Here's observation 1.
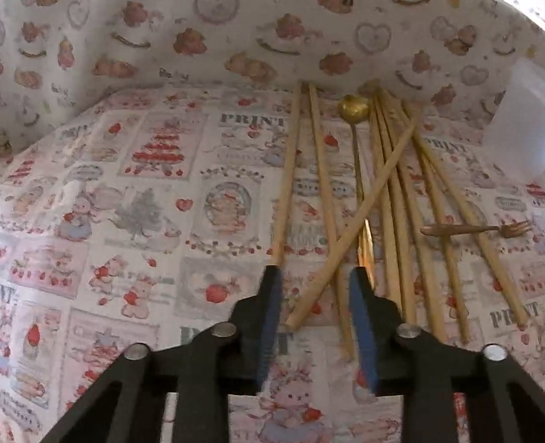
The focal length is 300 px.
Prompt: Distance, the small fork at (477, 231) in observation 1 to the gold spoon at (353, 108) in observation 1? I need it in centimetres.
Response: 14.2 centimeters

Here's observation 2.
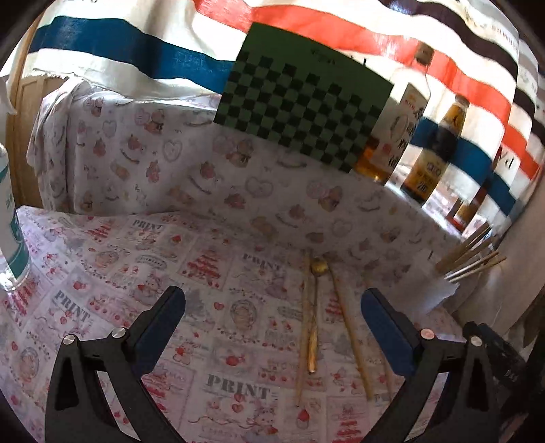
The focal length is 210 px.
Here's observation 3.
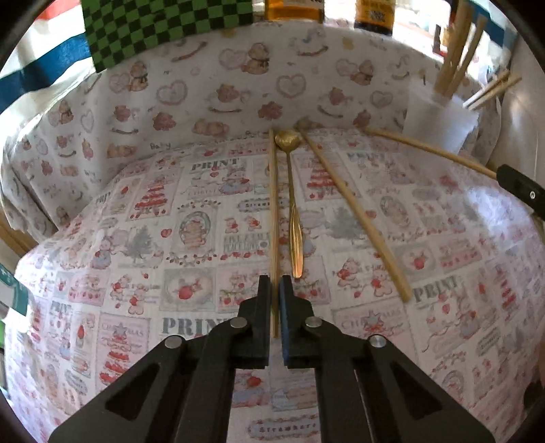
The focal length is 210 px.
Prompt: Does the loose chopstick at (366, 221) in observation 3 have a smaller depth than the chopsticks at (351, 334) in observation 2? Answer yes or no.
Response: Yes

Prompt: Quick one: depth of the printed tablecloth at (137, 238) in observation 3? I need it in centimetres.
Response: 16.1 centimeters

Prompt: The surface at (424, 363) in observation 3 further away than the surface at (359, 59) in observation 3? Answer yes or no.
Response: No

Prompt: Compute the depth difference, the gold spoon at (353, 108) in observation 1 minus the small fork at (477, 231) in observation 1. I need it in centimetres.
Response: 6.2 centimeters

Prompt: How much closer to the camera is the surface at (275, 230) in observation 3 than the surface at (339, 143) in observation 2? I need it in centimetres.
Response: 6.1 centimeters

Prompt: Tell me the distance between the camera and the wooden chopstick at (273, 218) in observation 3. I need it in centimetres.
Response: 16.5 centimeters

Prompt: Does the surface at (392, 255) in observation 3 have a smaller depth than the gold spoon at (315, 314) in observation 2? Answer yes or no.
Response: Yes

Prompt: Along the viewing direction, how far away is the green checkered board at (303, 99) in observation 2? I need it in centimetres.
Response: 19.3 centimeters

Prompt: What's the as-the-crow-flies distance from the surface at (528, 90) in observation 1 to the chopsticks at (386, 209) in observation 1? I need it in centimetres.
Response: 17.4 centimeters

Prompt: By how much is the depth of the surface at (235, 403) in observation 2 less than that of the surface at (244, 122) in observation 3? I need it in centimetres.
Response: 11.2 centimeters

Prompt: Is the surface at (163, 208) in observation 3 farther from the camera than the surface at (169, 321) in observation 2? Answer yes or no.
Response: Yes

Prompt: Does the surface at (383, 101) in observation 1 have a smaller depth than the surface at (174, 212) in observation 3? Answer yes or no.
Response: No

